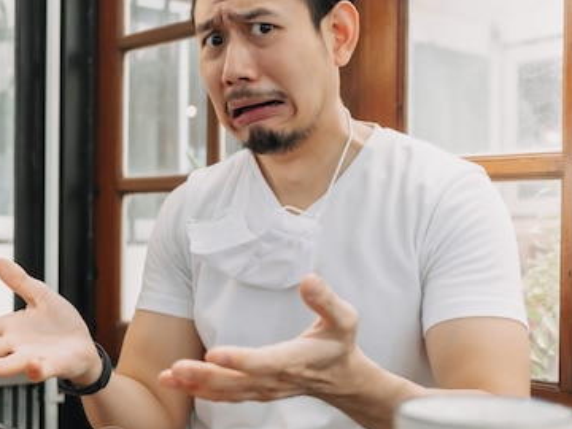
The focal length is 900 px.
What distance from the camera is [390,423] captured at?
91cm

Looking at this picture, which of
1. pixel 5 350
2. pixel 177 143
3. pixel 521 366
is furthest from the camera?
pixel 177 143

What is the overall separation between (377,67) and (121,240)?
0.96 meters

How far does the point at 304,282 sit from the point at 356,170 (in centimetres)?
62

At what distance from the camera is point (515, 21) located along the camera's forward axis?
1.50 meters

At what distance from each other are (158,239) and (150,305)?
11cm

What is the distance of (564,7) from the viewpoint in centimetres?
141

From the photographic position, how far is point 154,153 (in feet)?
7.44

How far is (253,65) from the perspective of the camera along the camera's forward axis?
4.09 feet

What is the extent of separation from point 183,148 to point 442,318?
4.05 feet

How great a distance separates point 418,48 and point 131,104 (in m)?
0.95

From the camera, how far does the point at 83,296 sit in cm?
239

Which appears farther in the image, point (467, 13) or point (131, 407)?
point (467, 13)

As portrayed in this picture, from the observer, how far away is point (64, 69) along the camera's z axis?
2.36m

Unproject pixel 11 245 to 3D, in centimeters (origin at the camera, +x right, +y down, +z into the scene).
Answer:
(-72, 8, 238)

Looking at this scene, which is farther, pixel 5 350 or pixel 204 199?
pixel 204 199

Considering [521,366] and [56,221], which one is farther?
[56,221]

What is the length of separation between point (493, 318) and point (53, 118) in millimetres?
1563

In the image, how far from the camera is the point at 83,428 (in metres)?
2.37

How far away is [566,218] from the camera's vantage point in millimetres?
1391

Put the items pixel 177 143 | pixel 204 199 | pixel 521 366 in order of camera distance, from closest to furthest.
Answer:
pixel 521 366 < pixel 204 199 < pixel 177 143

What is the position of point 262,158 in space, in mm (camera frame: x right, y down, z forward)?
(-34, -83, 1333)

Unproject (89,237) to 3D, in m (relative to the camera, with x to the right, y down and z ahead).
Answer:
(-0.52, 0.06, 2.40)
